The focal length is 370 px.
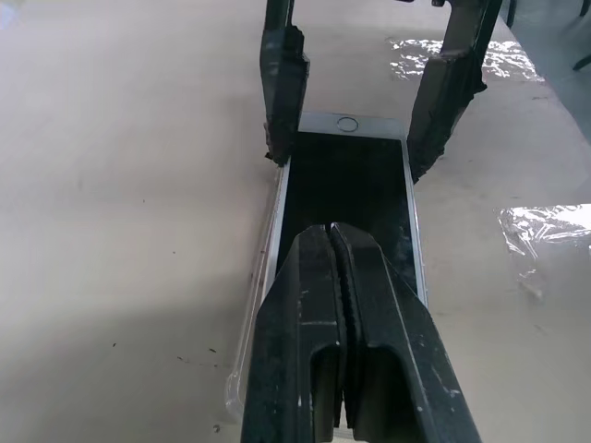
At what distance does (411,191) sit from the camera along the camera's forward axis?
0.488 ft

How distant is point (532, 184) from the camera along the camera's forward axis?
0.166 metres

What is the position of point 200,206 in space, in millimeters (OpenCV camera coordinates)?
(-40, -7, 153)

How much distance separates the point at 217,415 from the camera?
0.360 feet

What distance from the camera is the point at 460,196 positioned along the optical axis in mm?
159

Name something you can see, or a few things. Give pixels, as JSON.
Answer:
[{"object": "clear plastic phone case", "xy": [251, 347]}]

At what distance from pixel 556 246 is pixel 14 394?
19.8cm

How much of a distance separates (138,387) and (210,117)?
12.5 cm

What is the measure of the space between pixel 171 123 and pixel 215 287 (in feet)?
0.299

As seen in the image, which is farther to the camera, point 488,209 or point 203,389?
point 488,209

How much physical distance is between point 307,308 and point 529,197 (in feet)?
0.476

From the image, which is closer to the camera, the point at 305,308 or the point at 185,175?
the point at 305,308

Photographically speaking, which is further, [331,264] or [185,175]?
[185,175]

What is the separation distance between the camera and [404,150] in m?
0.160

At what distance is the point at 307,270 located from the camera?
7.0 centimetres

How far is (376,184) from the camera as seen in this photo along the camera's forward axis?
148 millimetres

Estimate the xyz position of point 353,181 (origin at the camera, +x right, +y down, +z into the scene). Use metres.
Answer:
(0.023, -0.017, 0.147)

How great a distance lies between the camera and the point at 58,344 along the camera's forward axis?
116 millimetres
